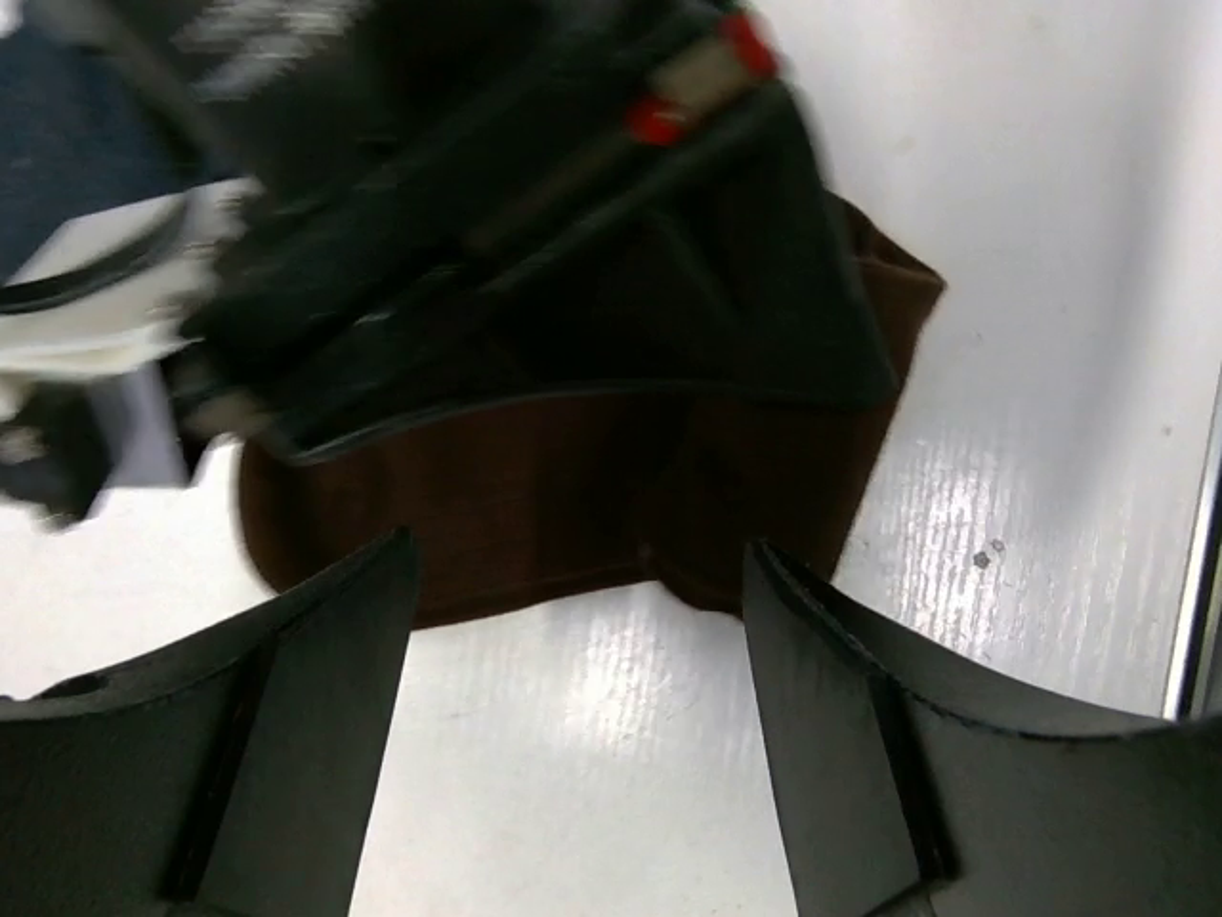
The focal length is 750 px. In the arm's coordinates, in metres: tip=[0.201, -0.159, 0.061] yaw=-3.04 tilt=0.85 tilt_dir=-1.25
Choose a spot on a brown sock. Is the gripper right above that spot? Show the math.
Brown sock: pixel (548, 497)
Going straight down, the gripper lands at: (631, 520)
Offset right in the picture ≈ -0.023 m
Offset up in the picture ≈ 0.004 m
Picture right, in the arm's axes = (cos(yaw), sin(yaw)) = (cos(-3.04), sin(-3.04)) = (-0.995, -0.101)
Picture up, in the arm's axes = (-sin(yaw), cos(yaw)) = (0.101, -0.995)
Move = offset right × picture right + offset up × picture up = -0.023 × (-0.995, -0.101) + 0.004 × (0.101, -0.995) = (0.023, -0.002) m
Target = tip + move = (0.201, -0.159) + (0.023, -0.002) = (0.224, -0.161) m
Distance to move = √(0.023² + (-0.002)²) = 0.023 m
Lined up (within 0.02 m)? 0.023 ≥ 0.02, so no
